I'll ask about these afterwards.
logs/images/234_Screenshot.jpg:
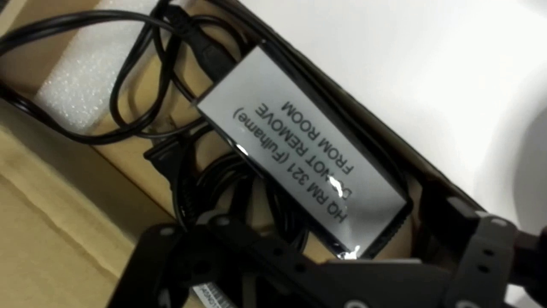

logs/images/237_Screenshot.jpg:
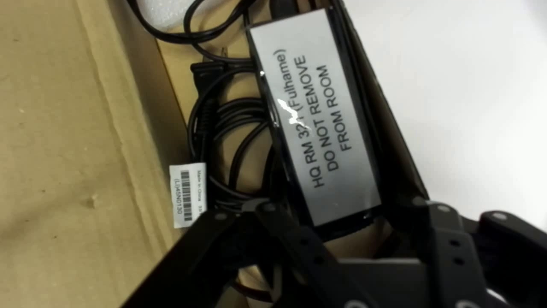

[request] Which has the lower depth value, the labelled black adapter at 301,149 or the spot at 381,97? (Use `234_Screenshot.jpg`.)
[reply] labelled black adapter at 301,149
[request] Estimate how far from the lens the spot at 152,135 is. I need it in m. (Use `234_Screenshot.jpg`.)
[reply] 0.184
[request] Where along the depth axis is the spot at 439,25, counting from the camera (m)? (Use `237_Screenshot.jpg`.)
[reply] 0.186
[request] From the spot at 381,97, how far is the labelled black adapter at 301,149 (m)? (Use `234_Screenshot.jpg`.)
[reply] 0.070
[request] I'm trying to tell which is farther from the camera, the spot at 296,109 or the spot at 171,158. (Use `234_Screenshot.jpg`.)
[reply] spot at 171,158
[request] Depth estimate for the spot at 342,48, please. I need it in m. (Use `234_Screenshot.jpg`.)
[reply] 0.184
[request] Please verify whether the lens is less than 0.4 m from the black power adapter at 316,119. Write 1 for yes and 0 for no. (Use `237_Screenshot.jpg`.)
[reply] 1
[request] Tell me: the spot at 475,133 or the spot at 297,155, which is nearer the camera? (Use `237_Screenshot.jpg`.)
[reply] spot at 297,155
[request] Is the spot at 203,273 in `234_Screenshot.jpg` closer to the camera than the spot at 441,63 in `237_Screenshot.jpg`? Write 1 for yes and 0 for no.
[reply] 1
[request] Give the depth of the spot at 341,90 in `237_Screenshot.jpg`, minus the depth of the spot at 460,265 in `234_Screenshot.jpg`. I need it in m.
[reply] 0.061
